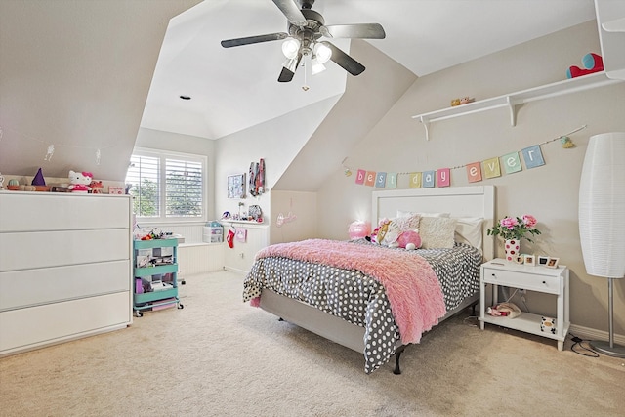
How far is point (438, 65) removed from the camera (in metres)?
3.55

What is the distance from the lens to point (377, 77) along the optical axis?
3609mm

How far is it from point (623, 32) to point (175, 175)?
5619mm

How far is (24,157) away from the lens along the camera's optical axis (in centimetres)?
264

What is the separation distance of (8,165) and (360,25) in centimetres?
316

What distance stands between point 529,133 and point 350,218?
2416 mm

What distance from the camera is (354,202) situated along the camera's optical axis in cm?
452

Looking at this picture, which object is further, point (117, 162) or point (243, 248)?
point (243, 248)

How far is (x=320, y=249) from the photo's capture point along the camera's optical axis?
2.70m

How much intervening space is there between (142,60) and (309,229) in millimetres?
3330

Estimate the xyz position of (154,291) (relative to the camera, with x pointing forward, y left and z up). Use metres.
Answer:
(3.31, 1.72, -0.90)

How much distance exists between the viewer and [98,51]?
219cm

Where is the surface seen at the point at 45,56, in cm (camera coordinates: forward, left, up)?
(209, 184, 105)

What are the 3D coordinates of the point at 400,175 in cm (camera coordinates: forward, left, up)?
(398, -116, 43)

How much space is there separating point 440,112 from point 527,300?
2.16 meters

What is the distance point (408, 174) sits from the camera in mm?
3906

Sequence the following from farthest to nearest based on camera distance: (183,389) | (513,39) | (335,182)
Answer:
1. (335,182)
2. (513,39)
3. (183,389)

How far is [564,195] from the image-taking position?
9.12 ft

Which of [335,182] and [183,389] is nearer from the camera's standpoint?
[183,389]

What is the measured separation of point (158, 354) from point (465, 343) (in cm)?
246

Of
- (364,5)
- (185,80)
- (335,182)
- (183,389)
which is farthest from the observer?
(335,182)

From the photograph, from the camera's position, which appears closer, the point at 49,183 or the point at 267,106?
the point at 49,183

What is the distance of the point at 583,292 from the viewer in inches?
106
